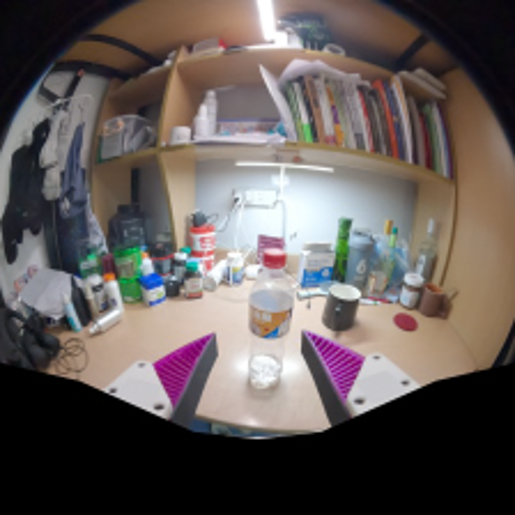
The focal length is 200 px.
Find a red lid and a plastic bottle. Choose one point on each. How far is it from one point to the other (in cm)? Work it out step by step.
Red lid: pixel (272, 258), depth ≈ 26.0 cm
Plastic bottle: pixel (272, 295), depth ≈ 25.6 cm
Offset across the image ≈ 4.8 cm
Depth offset = 26.0 - 25.6 = 0.4 cm
Total distance = √(offset across the image² + depth offset²) = √(4.8² + 0.4²) = 4.8 cm
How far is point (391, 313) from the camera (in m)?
0.538
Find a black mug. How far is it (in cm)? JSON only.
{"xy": [341, 302], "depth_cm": 46.5}
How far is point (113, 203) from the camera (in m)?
0.730
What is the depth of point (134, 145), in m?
0.550
